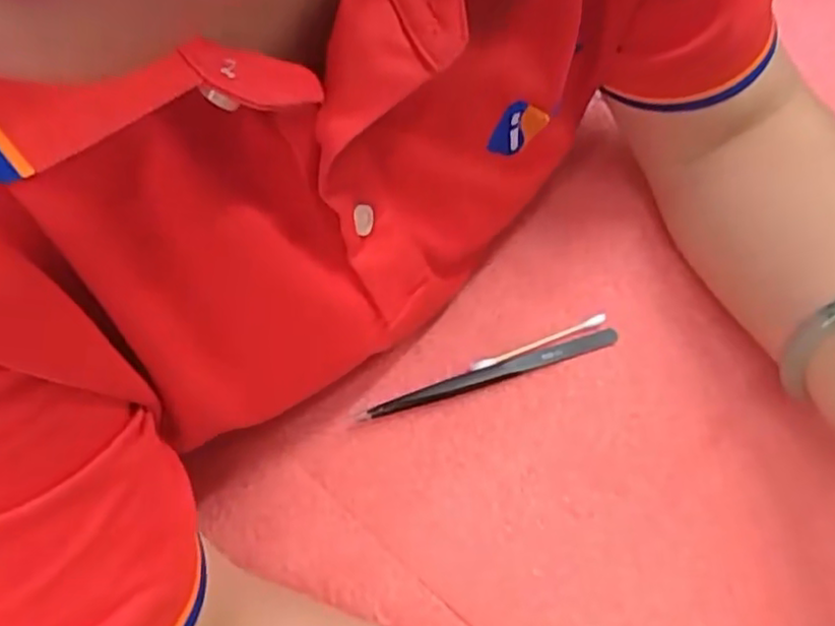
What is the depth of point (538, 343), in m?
0.349
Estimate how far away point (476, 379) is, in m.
0.343
